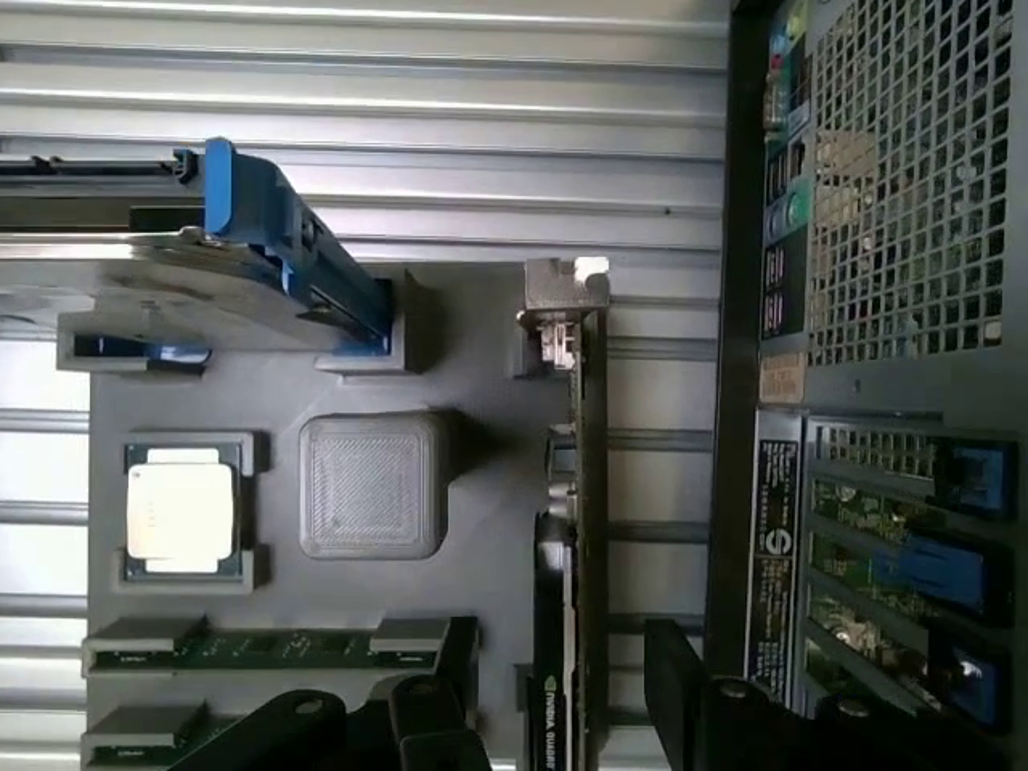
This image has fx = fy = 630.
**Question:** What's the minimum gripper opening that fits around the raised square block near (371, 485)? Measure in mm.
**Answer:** Approximately 28 mm.

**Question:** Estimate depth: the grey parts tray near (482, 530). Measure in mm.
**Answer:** Somewhere near 261 mm.

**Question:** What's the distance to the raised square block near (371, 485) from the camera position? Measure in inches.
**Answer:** Roughly 4.8 in from the viewpoint.

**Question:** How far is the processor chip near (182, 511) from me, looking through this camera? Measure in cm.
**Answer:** Roughly 24.4 cm.

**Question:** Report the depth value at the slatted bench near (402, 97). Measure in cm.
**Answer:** It's roughly 27.1 cm from the lens.

